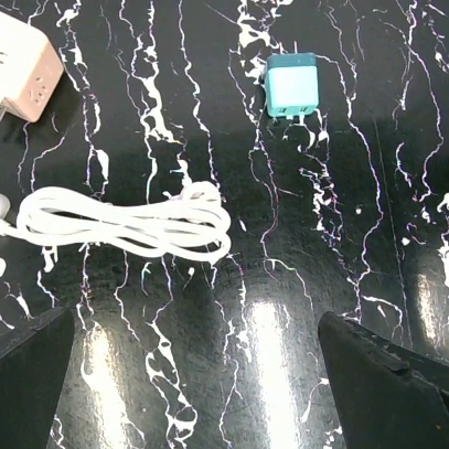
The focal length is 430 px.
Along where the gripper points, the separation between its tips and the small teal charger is 27.3 centimeters.
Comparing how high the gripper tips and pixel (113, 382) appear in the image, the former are higher.
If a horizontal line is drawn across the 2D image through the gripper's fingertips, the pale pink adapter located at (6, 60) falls above it.
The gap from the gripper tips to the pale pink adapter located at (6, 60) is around 28.7 centimeters.
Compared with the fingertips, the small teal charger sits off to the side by 7.5 centimeters right.
